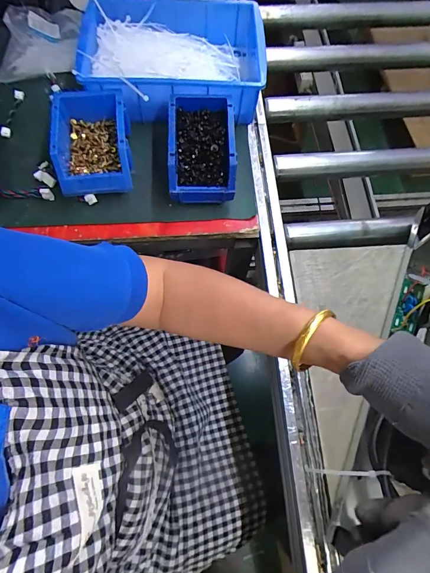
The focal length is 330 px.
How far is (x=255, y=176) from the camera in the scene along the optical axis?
587 mm

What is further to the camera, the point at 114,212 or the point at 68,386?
the point at 114,212

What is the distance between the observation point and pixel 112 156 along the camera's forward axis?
53.1 centimetres

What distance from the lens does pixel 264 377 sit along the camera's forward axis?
119.2cm

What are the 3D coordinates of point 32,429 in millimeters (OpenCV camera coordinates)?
(-133, 104, 240)

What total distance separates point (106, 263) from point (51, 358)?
0.099m

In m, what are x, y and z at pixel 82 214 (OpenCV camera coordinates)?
(-0.218, -0.119, 0.543)

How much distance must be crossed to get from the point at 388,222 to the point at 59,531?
0.615 metres

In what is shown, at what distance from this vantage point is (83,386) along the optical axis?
0.315m

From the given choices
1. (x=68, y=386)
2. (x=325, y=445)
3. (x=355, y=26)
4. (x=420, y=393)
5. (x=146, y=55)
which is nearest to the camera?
(x=420, y=393)

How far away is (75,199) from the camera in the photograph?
1.728 ft

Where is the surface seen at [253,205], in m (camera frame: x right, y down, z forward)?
(0.062, -0.131, 0.533)

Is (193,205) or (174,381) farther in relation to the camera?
(174,381)

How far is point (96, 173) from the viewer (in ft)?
1.645

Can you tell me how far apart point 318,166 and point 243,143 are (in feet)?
0.535

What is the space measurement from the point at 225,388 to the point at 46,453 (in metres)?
0.434

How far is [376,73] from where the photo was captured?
0.797 meters

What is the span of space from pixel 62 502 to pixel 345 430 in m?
0.344

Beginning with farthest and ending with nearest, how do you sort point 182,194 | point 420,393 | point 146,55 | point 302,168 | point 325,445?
1. point 302,168
2. point 146,55
3. point 182,194
4. point 325,445
5. point 420,393

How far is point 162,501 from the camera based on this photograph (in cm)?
49.2

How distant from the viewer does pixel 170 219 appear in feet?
1.737

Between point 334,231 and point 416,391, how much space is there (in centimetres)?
40.4

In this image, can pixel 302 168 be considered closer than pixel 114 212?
No
